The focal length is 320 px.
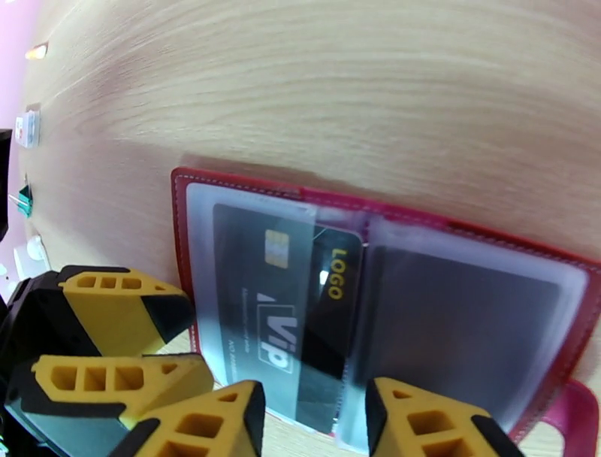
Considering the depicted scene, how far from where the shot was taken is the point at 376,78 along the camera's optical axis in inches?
3.07

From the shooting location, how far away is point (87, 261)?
198 mm

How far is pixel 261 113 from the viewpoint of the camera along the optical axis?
0.319 feet

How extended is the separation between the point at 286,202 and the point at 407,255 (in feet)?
0.126

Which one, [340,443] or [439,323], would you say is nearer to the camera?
[439,323]

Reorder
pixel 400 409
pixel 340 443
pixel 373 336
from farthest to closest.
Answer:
pixel 340 443, pixel 373 336, pixel 400 409

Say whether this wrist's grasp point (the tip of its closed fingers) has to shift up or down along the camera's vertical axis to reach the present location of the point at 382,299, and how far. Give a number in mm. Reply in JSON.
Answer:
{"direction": "up", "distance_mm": 31}

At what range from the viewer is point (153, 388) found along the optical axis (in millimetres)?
75

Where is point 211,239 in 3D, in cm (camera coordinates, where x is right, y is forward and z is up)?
(-3.6, 11.2, -0.1)

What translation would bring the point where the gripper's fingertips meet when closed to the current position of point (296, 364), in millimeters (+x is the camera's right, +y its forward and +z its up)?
(-8, 19, 3)

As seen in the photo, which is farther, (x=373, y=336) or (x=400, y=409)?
(x=373, y=336)

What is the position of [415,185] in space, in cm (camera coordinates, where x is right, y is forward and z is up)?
(2.8, 8.1, 1.4)

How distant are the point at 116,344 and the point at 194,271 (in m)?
0.056

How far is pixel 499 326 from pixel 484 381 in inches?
0.81

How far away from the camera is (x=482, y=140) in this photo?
2.74 inches

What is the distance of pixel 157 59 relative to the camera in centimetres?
11.4

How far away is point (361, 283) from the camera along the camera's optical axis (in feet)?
0.295

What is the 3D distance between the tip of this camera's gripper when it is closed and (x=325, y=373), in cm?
1.5

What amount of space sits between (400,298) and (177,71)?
0.120m

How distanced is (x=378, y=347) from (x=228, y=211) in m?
0.066

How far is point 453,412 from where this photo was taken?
2.51 inches

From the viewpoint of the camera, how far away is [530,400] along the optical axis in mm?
73

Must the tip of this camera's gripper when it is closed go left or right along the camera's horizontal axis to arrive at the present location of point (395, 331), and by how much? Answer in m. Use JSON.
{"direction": "right", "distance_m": 0.023}

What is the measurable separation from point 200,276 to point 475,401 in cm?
11.3

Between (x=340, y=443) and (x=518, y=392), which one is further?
(x=340, y=443)

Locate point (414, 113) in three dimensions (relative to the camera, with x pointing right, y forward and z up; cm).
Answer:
(2.7, 7.6, 3.2)

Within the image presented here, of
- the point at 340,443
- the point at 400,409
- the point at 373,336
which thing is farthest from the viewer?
the point at 340,443
